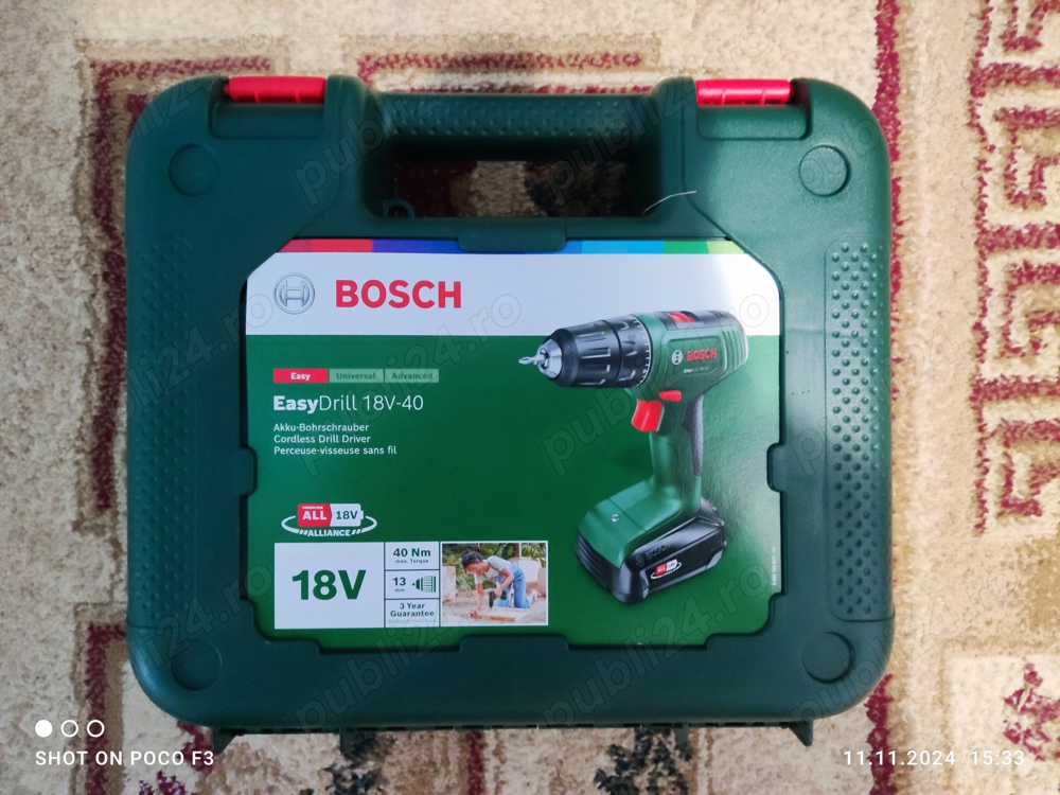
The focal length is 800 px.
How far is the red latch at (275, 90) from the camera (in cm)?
38.3
